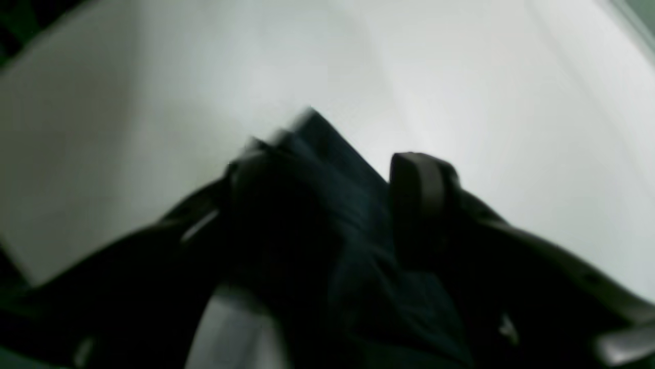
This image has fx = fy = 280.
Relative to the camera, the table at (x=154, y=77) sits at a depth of 21 centimeters.
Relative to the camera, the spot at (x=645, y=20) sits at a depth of 42 centimeters.
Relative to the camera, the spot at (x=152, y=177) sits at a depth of 19 centimeters.
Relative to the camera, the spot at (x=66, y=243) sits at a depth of 17 centimeters.
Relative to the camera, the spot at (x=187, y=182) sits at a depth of 19 centimeters.
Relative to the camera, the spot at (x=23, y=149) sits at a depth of 18 centimeters.
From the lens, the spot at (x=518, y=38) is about 33 centimeters away.
